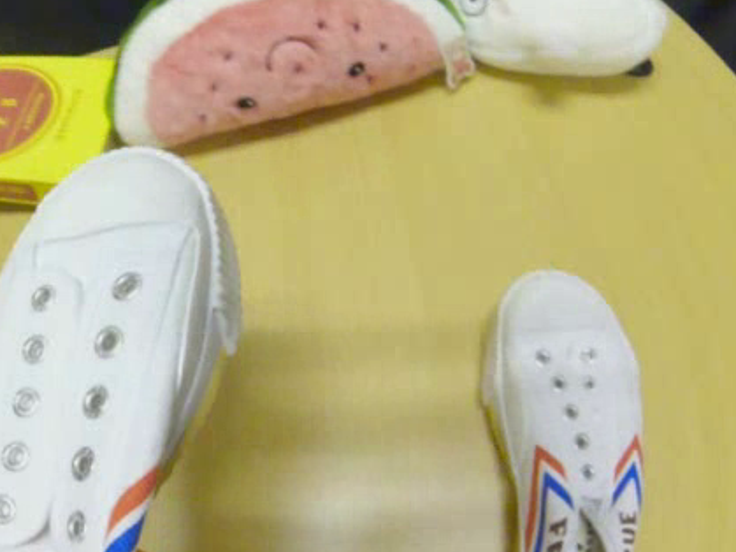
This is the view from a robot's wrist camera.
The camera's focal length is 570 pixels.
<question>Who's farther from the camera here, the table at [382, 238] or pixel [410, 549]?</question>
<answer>The table at [382, 238]</answer>
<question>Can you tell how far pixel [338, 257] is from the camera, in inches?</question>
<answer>15.4 in</answer>
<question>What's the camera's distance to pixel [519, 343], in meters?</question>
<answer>0.296 m</answer>
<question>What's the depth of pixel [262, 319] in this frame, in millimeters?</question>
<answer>367 mm</answer>
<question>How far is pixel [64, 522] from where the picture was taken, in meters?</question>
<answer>0.108 m</answer>
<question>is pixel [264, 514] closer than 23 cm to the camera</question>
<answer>No</answer>
